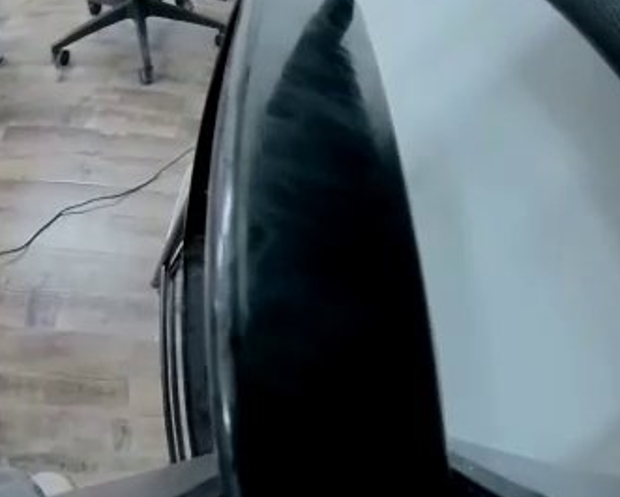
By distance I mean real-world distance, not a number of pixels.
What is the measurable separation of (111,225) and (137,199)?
0.350ft

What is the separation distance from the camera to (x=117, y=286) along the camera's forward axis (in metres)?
0.701

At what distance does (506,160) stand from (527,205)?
2.8 cm

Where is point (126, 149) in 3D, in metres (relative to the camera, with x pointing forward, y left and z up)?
(0.840, 0.580, 0.327)

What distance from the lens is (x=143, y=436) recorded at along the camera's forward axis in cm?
57.6

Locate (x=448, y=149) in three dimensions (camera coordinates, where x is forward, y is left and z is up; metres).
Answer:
(0.168, -0.086, 0.067)

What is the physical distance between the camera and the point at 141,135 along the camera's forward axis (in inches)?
34.33

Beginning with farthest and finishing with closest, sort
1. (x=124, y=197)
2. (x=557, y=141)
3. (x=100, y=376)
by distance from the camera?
(x=124, y=197), (x=100, y=376), (x=557, y=141)

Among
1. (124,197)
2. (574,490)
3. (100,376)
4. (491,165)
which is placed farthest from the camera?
(124,197)

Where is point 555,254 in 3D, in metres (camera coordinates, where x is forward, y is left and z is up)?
(0.094, -0.102, 0.002)

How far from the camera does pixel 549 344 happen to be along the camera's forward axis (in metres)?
0.088

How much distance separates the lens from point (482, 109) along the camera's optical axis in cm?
14.3

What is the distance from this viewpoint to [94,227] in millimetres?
732

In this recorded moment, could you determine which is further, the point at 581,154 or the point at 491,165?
the point at 491,165

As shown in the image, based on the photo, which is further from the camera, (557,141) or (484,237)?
(484,237)

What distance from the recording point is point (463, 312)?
0.448ft

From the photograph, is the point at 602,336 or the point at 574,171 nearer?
the point at 602,336

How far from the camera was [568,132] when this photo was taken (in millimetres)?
94

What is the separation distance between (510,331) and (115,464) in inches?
34.45

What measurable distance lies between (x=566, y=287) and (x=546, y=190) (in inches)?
1.78

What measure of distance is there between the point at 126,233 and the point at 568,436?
0.936m

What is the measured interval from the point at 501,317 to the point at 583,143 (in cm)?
8.9

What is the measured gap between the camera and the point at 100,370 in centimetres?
60.8
